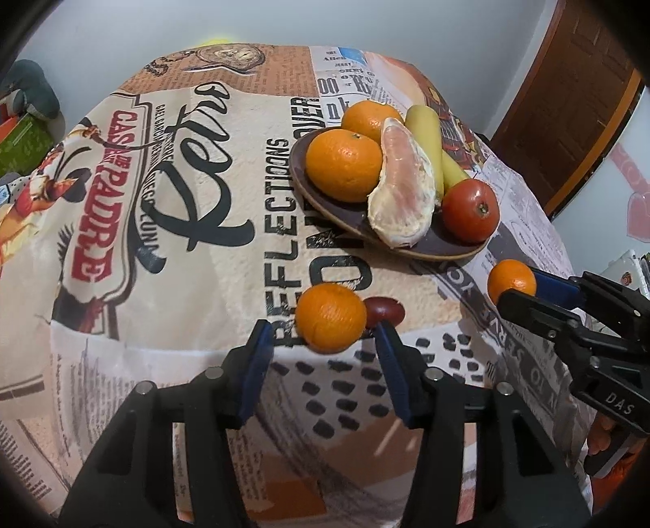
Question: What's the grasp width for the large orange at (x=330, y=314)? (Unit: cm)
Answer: 3.4 centimeters

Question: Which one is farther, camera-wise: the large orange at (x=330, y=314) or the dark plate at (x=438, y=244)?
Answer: the dark plate

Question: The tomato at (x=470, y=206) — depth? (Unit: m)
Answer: 0.153 meters

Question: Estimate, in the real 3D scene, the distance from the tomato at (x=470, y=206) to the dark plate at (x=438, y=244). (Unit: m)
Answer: 0.038 meters

